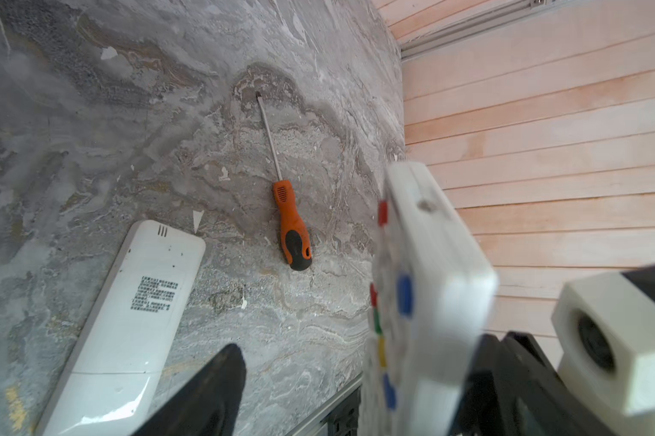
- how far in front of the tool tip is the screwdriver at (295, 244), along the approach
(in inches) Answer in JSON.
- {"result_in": 8.3}
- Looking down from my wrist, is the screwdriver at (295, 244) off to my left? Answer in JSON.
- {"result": true}
